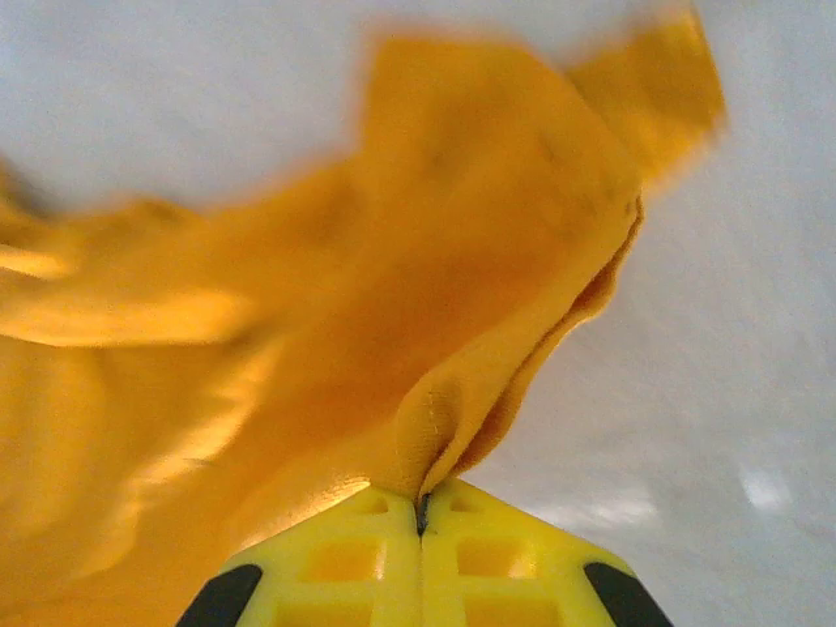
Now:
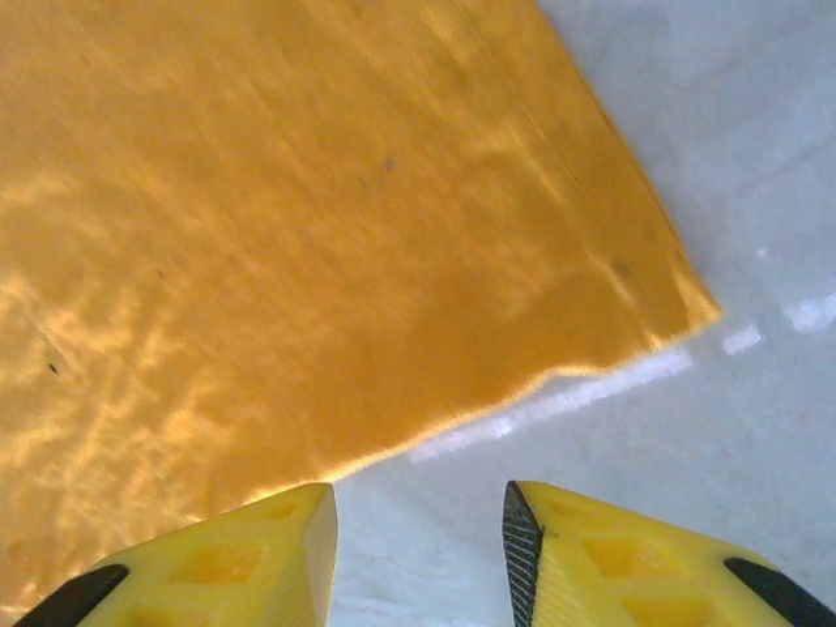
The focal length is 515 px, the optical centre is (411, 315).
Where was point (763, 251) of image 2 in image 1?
out of view
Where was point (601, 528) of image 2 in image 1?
on the gripper
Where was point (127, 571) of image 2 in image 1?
on the gripper
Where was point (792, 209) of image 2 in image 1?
out of view
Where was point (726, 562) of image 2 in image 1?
on the gripper
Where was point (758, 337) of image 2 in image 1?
out of view
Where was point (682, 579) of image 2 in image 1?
on the gripper
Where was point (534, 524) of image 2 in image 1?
on the gripper
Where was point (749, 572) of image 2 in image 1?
on the gripper
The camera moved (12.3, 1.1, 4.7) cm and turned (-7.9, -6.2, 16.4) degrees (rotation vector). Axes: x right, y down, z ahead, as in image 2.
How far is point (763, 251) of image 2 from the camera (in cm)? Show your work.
In image 1: out of view, so can't triangulate
Estimated depth ≈ 12.4 cm
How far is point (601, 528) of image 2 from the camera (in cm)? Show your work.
In image 1: it moves with the camera, so can't triangulate
Estimated depth ≈ 7.1 cm
